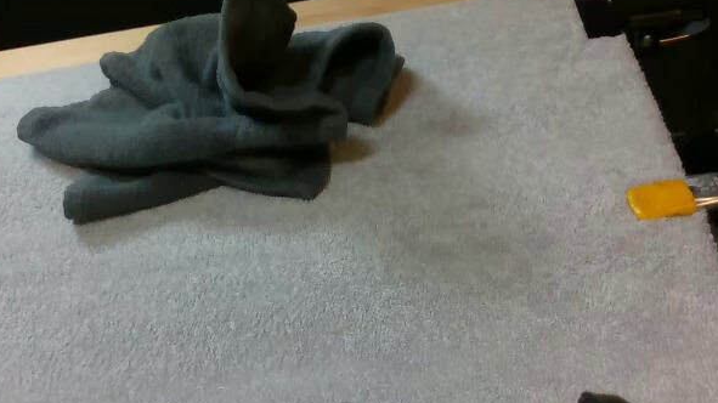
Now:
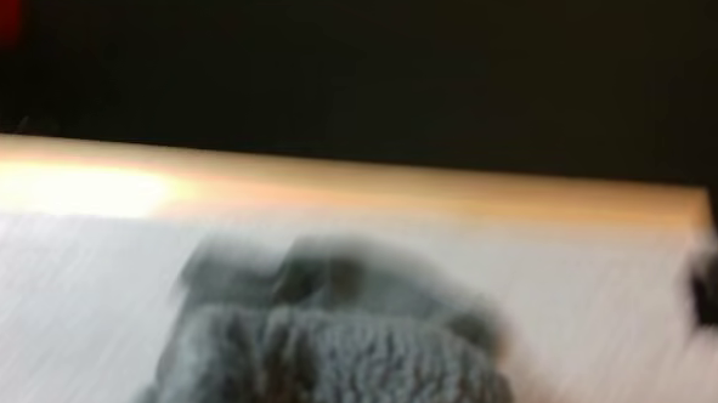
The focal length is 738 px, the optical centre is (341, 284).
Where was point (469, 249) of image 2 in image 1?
hidden
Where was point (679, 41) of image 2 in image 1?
out of view
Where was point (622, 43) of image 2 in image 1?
out of view
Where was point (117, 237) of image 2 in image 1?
hidden
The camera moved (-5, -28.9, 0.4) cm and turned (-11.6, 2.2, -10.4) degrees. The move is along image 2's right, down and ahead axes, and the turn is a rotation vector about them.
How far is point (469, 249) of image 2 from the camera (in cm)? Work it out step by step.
In image 1: hidden, so can't triangulate
Depth ≈ 61.5 cm
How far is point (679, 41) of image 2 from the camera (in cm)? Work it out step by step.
In image 1: out of view, so can't triangulate
Depth ≈ 75.9 cm
